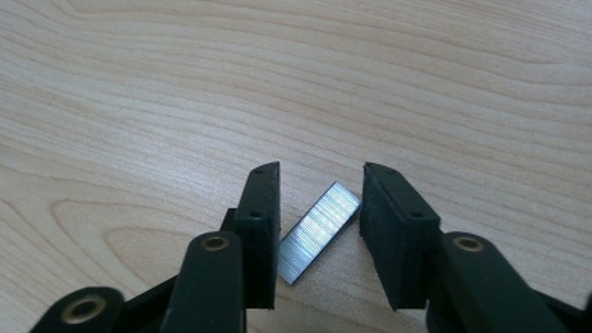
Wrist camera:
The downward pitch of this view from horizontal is 67 degrees.
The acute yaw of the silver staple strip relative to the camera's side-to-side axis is 46 degrees.
